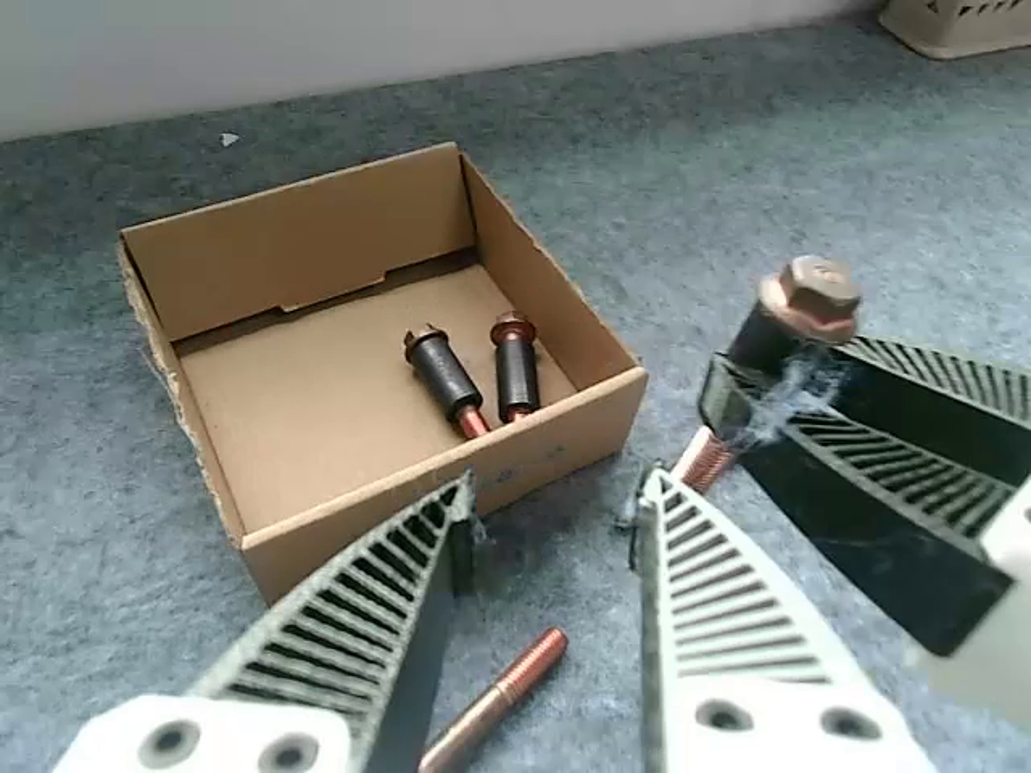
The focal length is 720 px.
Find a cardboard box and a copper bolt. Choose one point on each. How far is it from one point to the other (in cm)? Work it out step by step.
Cardboard box: at (277, 298), depth ≈ 32.7 cm
Copper bolt: at (693, 471), depth ≈ 29.2 cm
Offset across the image ≈ 19.3 cm
Depth offset = 32.7 − 29.2 = 3.5 cm
Distance = √(offset across the image² + depth offset²) = √(19.3² + 3.5²) = 19.6 cm
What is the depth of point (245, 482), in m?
0.28
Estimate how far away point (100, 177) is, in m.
0.39
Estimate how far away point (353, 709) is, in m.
0.08
